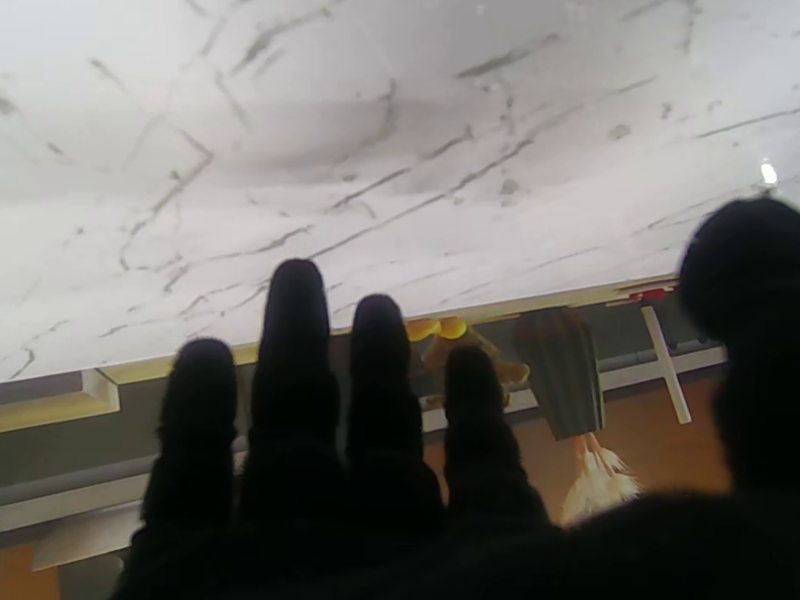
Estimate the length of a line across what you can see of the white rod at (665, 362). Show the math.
Actual span ≈ 18.8 cm
Edge pixels: (646, 306), (686, 423)
Span in pixels = √((686 − 646)² + (423 − 306)²) = 124 px
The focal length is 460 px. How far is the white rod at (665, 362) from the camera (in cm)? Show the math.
Distance = focal length × actual span ÷ span in pixels = 460 × 18.8 ÷ 124 = 69.7 cm
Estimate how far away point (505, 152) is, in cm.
15.3
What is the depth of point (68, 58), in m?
0.090
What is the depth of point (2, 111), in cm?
9.9
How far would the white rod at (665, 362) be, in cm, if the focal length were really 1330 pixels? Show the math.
Distance = focal length × actual span ÷ span in pixels = 1330 × 18.8 ÷ 124 = 201.6 cm
